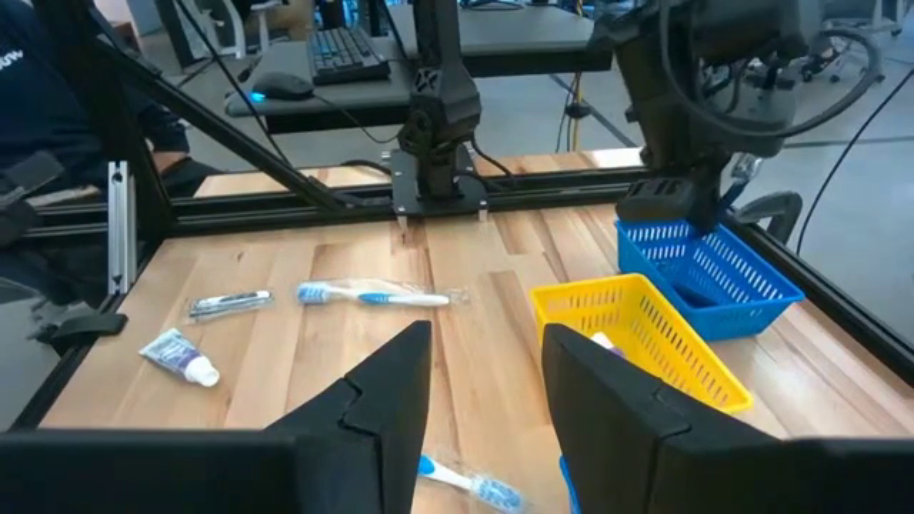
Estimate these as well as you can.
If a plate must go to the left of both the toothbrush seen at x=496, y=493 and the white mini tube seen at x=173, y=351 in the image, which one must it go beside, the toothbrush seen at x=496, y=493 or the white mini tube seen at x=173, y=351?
The white mini tube.
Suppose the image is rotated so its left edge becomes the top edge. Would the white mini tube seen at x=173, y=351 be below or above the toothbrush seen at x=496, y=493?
Above.
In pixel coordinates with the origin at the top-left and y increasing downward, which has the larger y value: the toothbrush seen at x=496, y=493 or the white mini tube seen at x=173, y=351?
The toothbrush.
